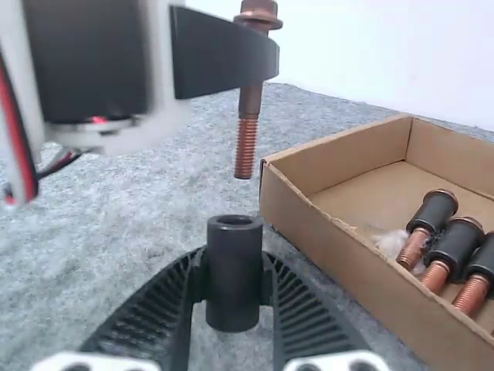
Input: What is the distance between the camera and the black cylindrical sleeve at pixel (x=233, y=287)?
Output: Roughly 11.5 cm.
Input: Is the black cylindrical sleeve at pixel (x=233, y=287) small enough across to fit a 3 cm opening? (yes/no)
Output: Yes.
